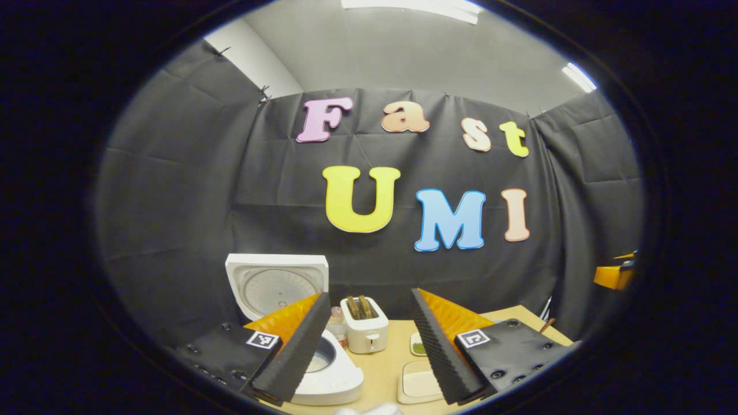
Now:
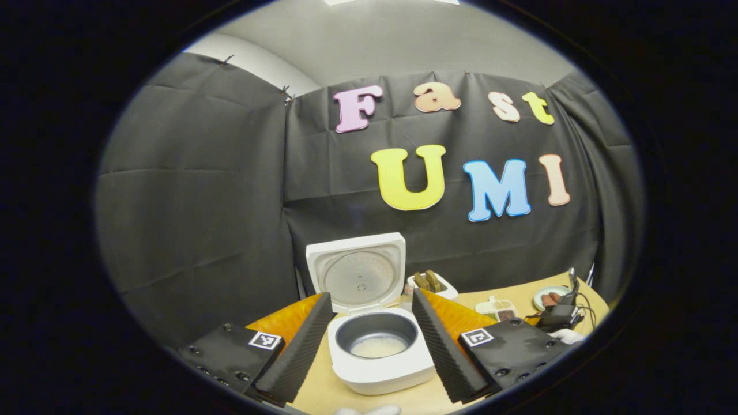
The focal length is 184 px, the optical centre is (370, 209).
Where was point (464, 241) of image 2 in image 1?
[407, 270]
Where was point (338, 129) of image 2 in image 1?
[298, 138]
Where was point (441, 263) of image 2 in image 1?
[380, 289]
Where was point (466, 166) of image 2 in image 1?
[419, 193]
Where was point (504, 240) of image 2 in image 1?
[451, 271]
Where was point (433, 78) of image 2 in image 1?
[409, 97]
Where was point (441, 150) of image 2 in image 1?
[396, 173]
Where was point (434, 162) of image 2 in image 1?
[386, 186]
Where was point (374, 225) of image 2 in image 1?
[318, 242]
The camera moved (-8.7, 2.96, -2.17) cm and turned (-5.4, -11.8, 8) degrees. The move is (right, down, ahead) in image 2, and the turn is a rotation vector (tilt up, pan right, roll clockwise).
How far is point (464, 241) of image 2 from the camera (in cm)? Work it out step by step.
Same point in image 1: (407, 270)
Lens distortion: too large to triangulate
Estimated depth: about 79.8 cm
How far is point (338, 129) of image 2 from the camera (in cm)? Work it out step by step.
Same point in image 1: (298, 138)
Lens distortion: too large to triangulate
Estimated depth: about 93.5 cm
